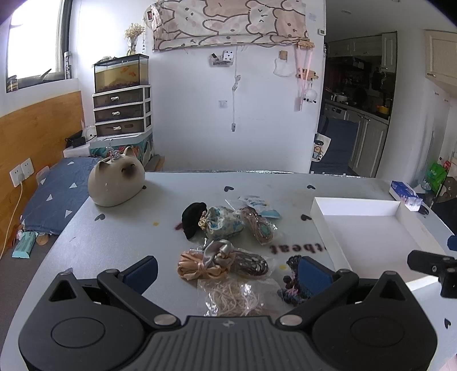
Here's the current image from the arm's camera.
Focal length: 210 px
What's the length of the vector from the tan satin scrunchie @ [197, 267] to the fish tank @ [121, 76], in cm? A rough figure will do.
They're about 118 centimetres apart.
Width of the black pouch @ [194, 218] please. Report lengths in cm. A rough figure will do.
Probably around 4 centimetres.
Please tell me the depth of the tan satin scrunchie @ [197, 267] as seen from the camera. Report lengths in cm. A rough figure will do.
32 centimetres from the camera.
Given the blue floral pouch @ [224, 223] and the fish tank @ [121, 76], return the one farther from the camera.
the fish tank
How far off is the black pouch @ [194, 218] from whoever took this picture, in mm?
It's roughly 421 millimetres from the lens.
